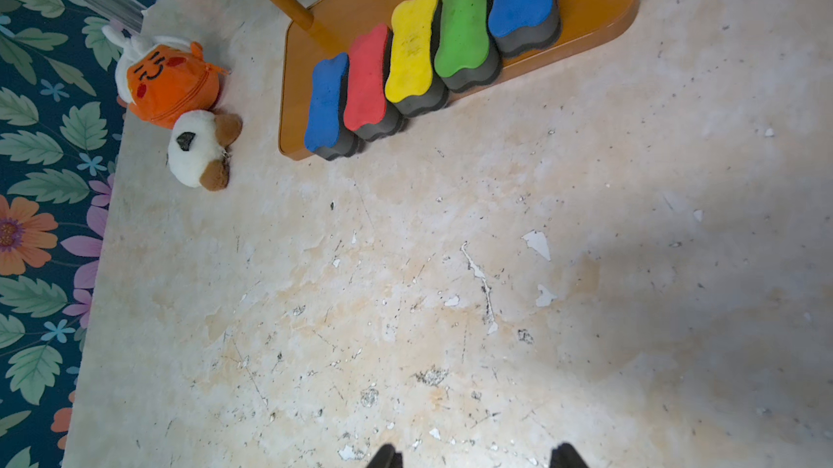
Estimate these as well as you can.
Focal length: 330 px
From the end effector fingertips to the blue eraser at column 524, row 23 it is 20 cm.
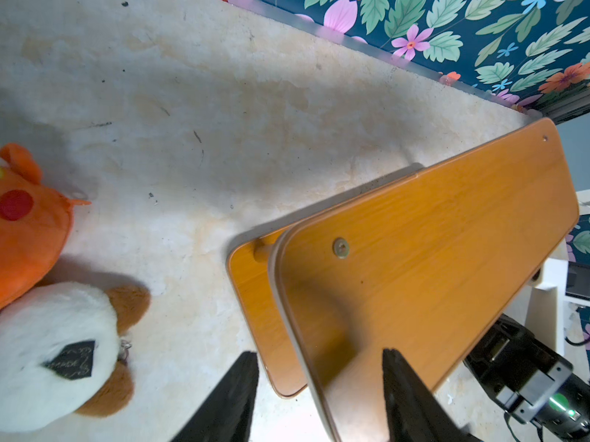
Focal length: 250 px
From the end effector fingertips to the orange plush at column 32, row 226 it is 17 cm.
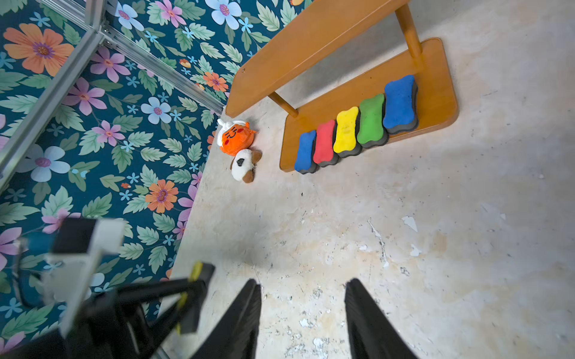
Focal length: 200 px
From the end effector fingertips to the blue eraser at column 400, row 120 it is 23 cm.
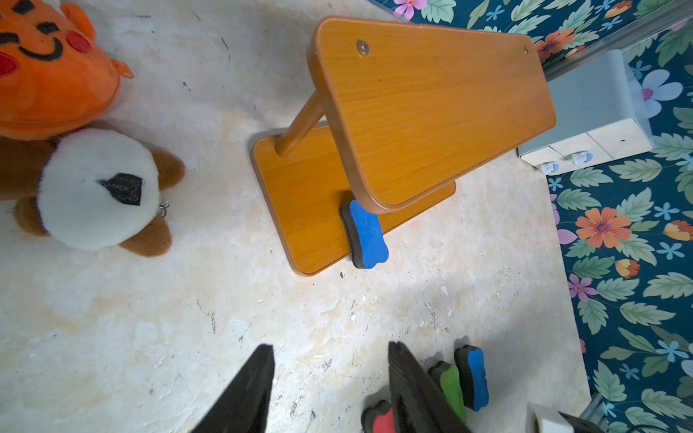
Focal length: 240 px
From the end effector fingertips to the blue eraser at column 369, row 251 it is 16 cm.
